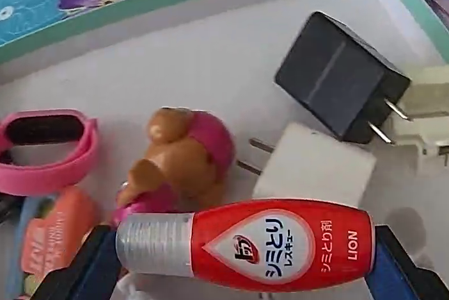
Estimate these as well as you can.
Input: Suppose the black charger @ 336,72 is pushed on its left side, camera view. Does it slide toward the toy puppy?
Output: No
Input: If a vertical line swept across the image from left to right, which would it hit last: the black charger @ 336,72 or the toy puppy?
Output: The black charger
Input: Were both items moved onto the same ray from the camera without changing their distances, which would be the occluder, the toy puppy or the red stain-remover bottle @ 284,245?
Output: The red stain-remover bottle
